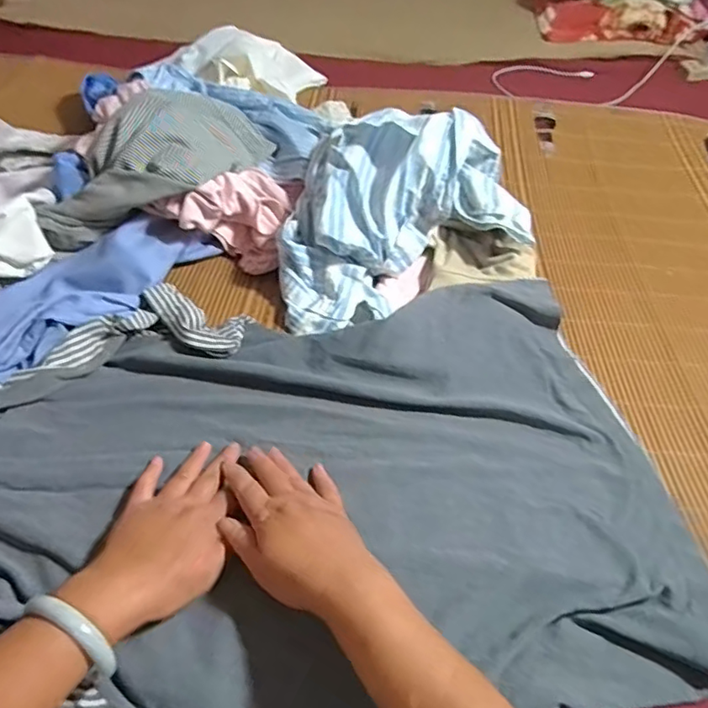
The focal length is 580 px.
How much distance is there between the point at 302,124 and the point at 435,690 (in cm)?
80.0

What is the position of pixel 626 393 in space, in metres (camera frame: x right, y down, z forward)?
(0.316, 0.046, 0.669)

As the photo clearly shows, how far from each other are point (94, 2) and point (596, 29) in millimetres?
1404

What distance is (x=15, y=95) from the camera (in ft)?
3.515

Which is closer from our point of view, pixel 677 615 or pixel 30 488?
pixel 677 615

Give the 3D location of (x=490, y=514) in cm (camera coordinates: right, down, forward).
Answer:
(12.4, 14.6, 52.3)

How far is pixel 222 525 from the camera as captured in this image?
18.72 inches

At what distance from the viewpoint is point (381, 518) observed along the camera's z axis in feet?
1.690

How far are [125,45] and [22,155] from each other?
0.636 meters

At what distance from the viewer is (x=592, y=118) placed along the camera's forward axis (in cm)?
115.1

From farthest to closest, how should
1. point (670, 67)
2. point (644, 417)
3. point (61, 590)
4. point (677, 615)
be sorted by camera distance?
point (670, 67)
point (644, 417)
point (677, 615)
point (61, 590)

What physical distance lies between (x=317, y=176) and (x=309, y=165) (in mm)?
35

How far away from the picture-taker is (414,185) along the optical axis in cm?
69.3

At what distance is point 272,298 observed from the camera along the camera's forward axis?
2.423 ft

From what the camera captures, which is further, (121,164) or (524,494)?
(121,164)

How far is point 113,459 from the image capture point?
537 millimetres

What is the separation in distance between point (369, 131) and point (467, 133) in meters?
0.133

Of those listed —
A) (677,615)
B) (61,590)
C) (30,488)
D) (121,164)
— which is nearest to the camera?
(61,590)

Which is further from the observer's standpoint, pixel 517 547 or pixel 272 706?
pixel 517 547

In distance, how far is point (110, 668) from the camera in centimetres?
39.2

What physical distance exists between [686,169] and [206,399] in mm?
944

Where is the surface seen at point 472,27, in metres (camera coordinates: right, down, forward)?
(0.338, -0.933, 1.644)

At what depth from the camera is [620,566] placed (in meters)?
0.488
